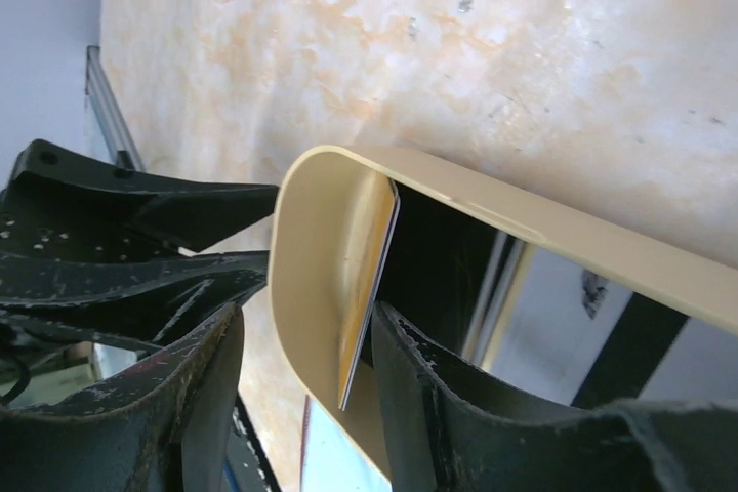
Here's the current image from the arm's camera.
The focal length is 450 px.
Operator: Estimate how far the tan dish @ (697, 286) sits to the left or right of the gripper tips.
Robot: 7.8 centimeters right
